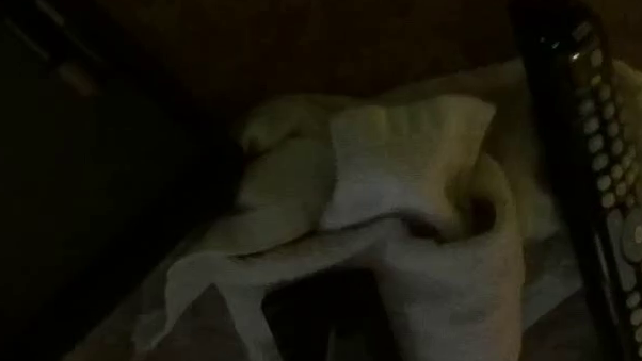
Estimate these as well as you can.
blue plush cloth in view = no
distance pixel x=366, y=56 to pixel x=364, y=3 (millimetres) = 23
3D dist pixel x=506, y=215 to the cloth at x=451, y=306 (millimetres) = 46
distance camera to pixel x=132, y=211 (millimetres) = 353
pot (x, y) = no pot in this image
